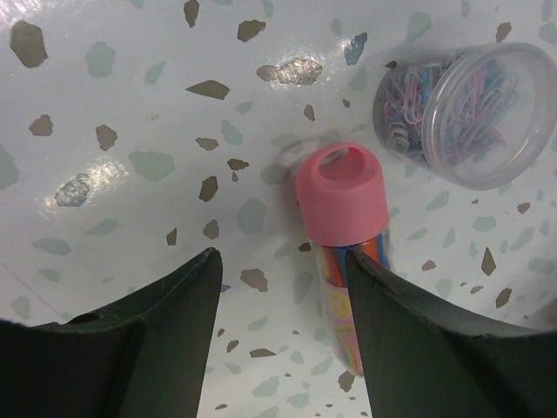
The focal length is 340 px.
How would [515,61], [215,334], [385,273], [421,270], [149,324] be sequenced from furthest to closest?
[421,270], [215,334], [515,61], [385,273], [149,324]

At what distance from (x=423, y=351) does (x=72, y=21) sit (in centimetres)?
16.4

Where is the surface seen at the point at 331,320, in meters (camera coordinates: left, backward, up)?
(-0.026, -0.194, -0.061)

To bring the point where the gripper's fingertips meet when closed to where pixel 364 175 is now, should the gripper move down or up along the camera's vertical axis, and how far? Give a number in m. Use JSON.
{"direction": "up", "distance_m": 0.035}

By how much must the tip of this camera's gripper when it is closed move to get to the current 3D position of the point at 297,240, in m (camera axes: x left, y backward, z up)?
(-0.008, -0.050, 0.003)

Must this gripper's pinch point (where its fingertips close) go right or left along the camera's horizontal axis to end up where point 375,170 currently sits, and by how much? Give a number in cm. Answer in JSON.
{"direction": "right", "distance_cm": 4.2}

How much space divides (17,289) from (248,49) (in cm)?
16.2

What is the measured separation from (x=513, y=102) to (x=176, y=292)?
0.162 metres

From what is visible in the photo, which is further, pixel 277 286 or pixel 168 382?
pixel 277 286

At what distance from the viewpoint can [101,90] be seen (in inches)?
5.66

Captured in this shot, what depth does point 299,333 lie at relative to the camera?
229mm

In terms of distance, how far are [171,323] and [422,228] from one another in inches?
7.07

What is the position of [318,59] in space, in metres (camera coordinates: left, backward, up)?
(-0.016, -0.162, 0.074)

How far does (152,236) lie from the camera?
17.5 cm

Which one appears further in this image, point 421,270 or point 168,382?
point 421,270

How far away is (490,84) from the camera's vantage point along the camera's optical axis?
0.153 m

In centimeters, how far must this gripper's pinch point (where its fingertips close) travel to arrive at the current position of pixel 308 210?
2.6

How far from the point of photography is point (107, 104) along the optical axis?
0.481ft

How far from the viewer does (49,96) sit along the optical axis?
0.140 m

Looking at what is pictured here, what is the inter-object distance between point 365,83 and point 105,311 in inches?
6.03

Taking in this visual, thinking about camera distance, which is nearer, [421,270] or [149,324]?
[149,324]

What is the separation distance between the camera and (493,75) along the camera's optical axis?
15.0cm

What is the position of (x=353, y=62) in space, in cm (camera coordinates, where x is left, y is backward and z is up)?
(-3.4, -16.7, 7.5)

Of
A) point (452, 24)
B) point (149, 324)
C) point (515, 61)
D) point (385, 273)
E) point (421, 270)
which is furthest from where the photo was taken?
point (421, 270)

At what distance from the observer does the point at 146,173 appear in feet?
0.532

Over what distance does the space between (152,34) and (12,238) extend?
113 mm

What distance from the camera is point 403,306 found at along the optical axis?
0.083m
